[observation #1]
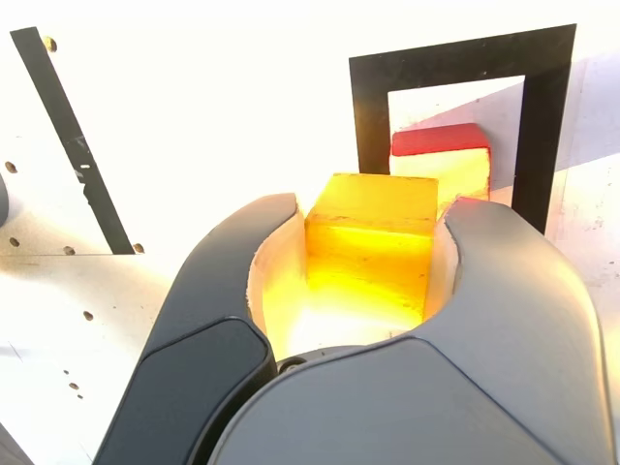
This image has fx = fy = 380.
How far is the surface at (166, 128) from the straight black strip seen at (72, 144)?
The surface at (166, 128) and the straight black strip seen at (72, 144) sit about 7.2 cm from each other.
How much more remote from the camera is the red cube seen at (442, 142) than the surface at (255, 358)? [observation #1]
Relative to the camera, the red cube seen at (442, 142) is deeper than the surface at (255, 358) by 9.8 cm.
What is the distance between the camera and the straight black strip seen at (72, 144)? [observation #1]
The distance between the lens and the straight black strip seen at (72, 144) is 24.4 cm.
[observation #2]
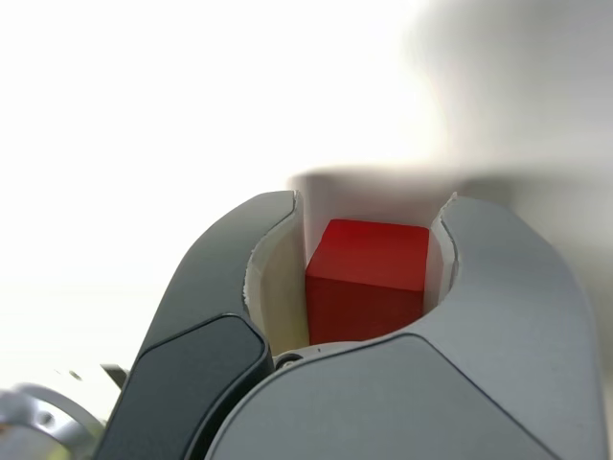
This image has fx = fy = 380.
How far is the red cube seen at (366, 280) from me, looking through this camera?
From where the picture was taken, the red cube seen at (366, 280) is about 11.8 cm away.
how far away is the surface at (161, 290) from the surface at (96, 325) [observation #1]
distance from the surface at (96, 325) to the surface at (161, 290) is roughly 9.2 cm
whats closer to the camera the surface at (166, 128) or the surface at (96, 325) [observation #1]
Between the surface at (166, 128) and the surface at (96, 325), the one closer to the camera is the surface at (166, 128).
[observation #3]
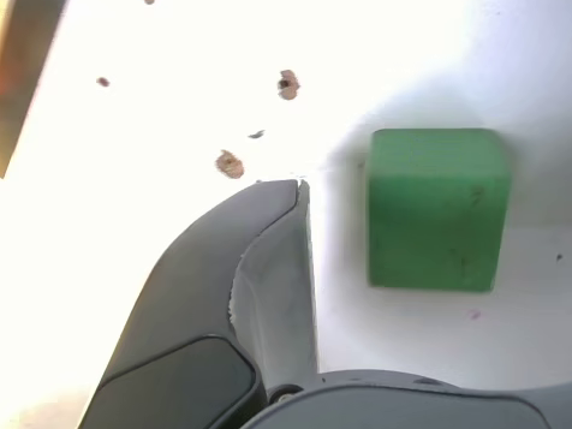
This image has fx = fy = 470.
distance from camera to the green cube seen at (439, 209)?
In this image, the depth of the green cube seen at (439, 209) is roughly 13.2 cm.
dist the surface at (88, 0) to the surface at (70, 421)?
The 3D distance between the surface at (88, 0) and the surface at (70, 421) comes to 25.6 cm.
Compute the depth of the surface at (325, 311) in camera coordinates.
The camera depth at the surface at (325, 311) is 21.2 cm.
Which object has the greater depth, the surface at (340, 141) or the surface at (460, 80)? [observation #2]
Between the surface at (460, 80) and the surface at (340, 141), the one that lies farther from the camera is the surface at (340, 141).
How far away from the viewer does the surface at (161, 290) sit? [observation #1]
The distance from the camera to the surface at (161, 290) is 29.0 cm.
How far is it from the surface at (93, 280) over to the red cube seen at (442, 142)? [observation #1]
Between the surface at (93, 280) and the red cube seen at (442, 142), the distance is 28.0 cm.
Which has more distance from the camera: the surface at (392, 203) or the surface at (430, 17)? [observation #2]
Of the surface at (430, 17) and the surface at (392, 203), the one farther from the camera is the surface at (392, 203).
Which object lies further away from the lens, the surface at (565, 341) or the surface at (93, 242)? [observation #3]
Comparing how far the surface at (565, 341) and the surface at (93, 242) are from the camera, the farther is the surface at (93, 242).
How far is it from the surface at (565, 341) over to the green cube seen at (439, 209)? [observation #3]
The surface at (565, 341) and the green cube seen at (439, 209) are 11.1 cm apart.
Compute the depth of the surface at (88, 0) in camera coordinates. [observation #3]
The surface at (88, 0) is at a depth of 16.6 cm.
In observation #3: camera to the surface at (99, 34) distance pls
Along the camera's viewing axis, the surface at (99, 34) is 17.1 cm out.
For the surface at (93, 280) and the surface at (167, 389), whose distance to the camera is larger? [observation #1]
Between the surface at (93, 280) and the surface at (167, 389), the object deeper in the scene is the surface at (93, 280).
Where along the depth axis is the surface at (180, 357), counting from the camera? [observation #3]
From the look of it, the surface at (180, 357) is 7.2 cm from the camera.
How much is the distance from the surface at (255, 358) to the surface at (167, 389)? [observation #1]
The distance of the surface at (255, 358) from the surface at (167, 389) is about 1.6 cm.
